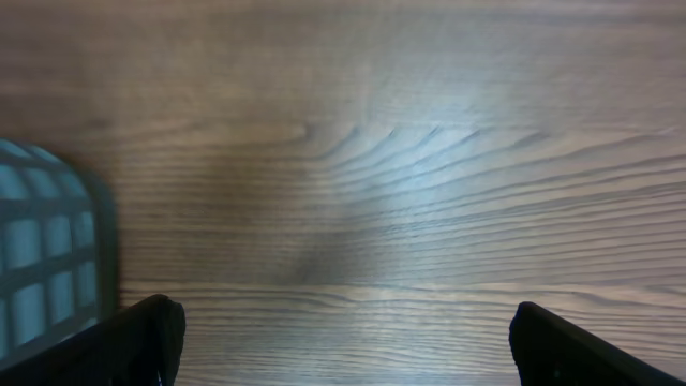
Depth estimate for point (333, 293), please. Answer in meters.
0.270 m

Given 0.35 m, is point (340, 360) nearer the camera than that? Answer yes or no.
Yes

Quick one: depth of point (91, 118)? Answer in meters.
0.259 m

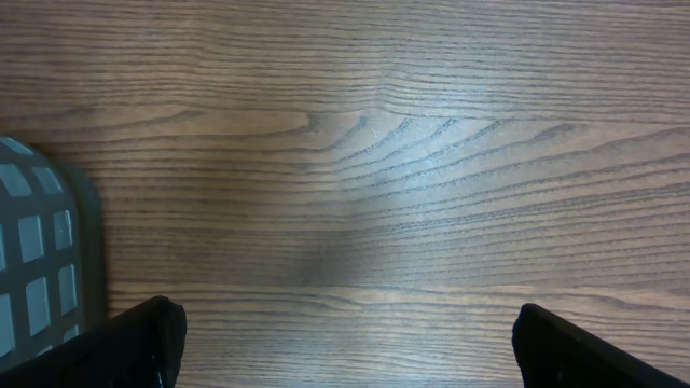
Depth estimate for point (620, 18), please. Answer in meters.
0.242 m

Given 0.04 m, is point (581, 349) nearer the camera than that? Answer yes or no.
No

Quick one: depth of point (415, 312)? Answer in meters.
0.257 m

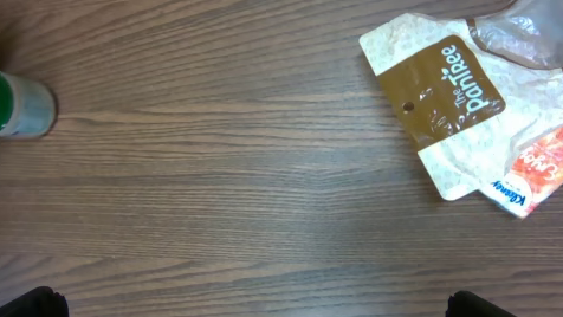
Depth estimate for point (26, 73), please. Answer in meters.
0.438 m

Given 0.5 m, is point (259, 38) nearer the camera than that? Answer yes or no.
Yes

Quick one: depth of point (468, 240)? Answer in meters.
0.344 m

